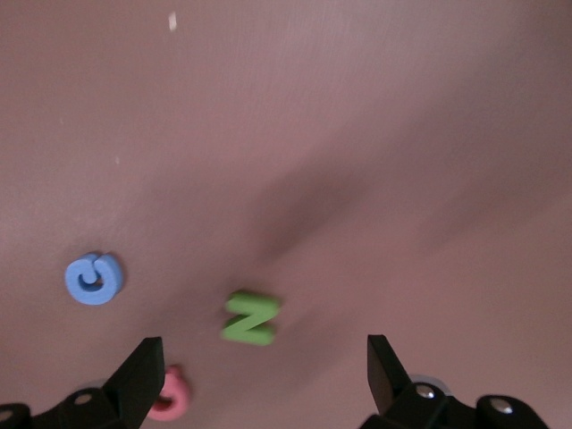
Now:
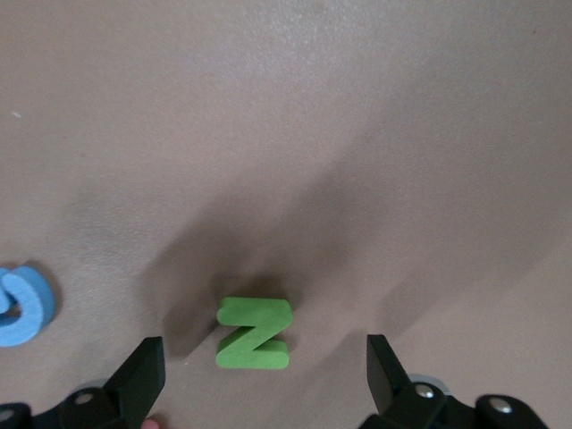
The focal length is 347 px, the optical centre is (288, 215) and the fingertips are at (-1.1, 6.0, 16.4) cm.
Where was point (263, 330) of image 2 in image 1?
[255, 318]
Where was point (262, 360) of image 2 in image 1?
[252, 337]
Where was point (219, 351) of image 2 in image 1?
[223, 328]
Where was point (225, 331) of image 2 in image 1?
[229, 315]
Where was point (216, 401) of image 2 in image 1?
[218, 361]
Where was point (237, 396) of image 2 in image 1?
[233, 359]
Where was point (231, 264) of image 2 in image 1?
[252, 258]
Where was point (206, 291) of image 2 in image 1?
[227, 280]
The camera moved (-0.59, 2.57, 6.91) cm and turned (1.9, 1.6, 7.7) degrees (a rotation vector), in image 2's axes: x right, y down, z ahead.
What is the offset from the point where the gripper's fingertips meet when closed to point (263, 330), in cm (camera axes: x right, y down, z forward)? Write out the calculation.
In image 1: (255, 318)
Lens distortion: small
Without the rotation = (255, 318) rotated by (-1.9, -1.6, -7.7) degrees = (260, 335)
Shift in y = 335 − 330 = 5 px, too small to triangulate
Estimated depth ≈ 14.1 cm
Right of the camera = (x − centre x) × depth / focal length = (263 − 288) × 14.1 / 347 = -1.0 cm
Down from the camera = (y − centre y) × depth / focal length = (330 − 215) × 14.1 / 347 = 4.7 cm
Offset = (right, down, depth) − fingertips = (-1.0, 4.7, 14.1) − (-1.1, 6.0, 16.4) = (0.1, -1.3, -2.3) cm
Between the fingers? maybe
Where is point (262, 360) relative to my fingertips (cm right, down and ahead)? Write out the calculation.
In image 1: (252, 337)
Lens distortion: small
Without the rotation = (252, 337) rotated by (-1.9, -1.6, -7.7) degrees = (259, 355)
Shift in y = 355 − 360 = -5 px, too small to triangulate
Estimated depth ≈ 14.5 cm
Right of the camera = (x − centre x) × depth / focal length = (262 − 288) × 14.5 / 347 = -1.1 cm
Down from the camera = (y − centre y) × depth / focal length = (360 − 215) × 14.5 / 347 = 6.1 cm
Offset = (right, down, depth) − fingertips = (-1.1, 6.1, 14.5) − (-1.1, 6.0, 16.4) = (0.0, 0.1, -1.9) cm
Between the fingers? yes
